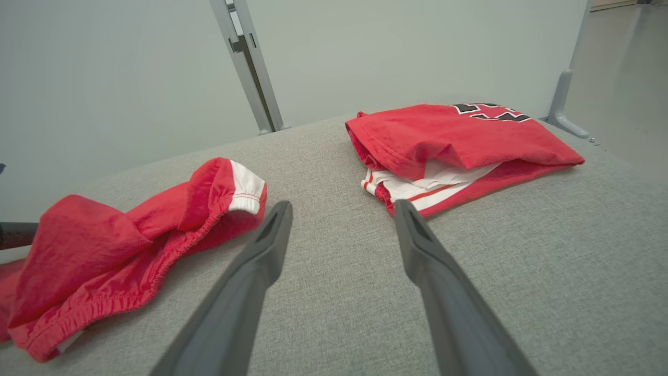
[INFO] point column 486, row 58 range from camera: 800mm
[INFO] point column 426, row 201 distance from point column 121, row 107: 888mm
[INFO] point column 428, row 346 depth: 159mm
[INFO] point column 483, row 280 or point column 426, row 201 farther away: point column 426, row 201
[INFO] point column 600, row 276 camera range: 170mm
[INFO] point column 486, row 58 to point column 428, row 346 straight line: 923mm
[INFO] depth reading for point column 261, row 288: 78mm
[INFO] distance from camera to point column 121, row 107: 723mm
